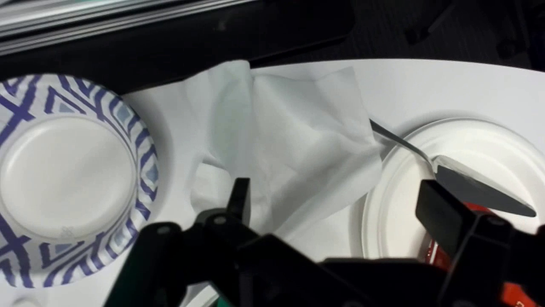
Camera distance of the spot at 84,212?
I'd say 0.254 metres.
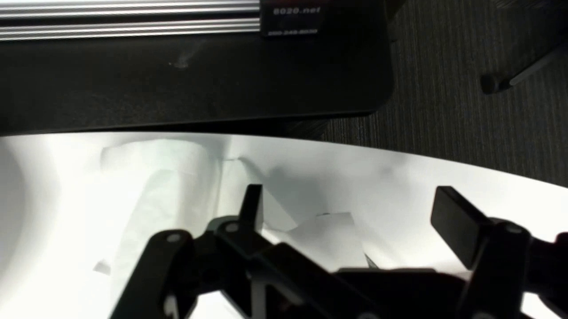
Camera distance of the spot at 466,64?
I'd say 1.045 metres.
